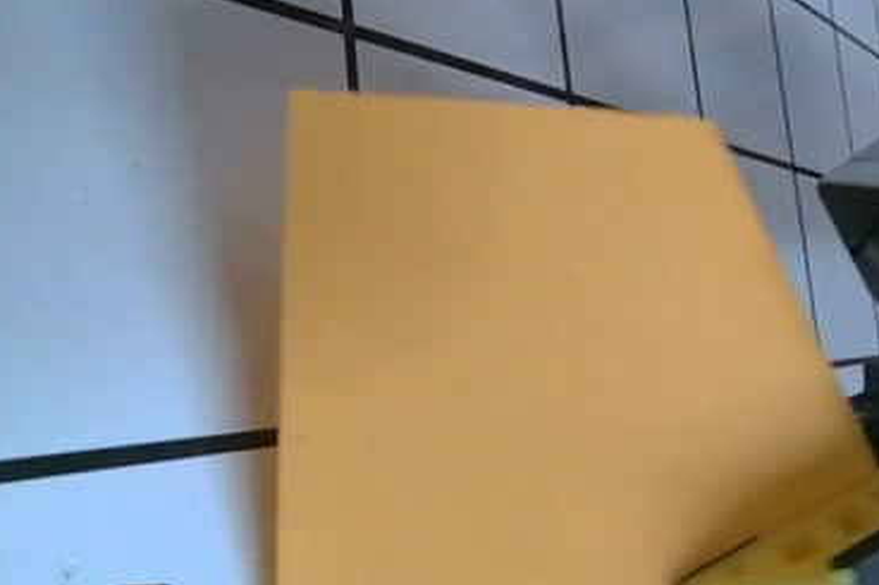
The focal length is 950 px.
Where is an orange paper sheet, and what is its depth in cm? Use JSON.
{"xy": [560, 388], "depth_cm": 19.9}
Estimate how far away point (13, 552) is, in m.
0.160
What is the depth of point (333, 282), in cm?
19.1
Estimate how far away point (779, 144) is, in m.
0.466
